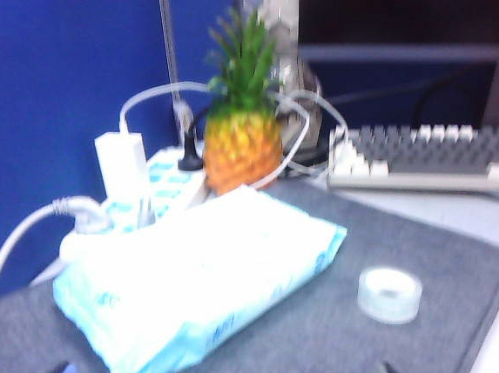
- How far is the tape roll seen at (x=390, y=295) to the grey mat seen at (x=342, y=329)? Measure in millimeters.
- 51 mm
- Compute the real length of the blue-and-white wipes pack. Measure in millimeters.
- 196 mm
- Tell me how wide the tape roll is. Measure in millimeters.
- 45 mm
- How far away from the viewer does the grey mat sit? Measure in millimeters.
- 283 mm
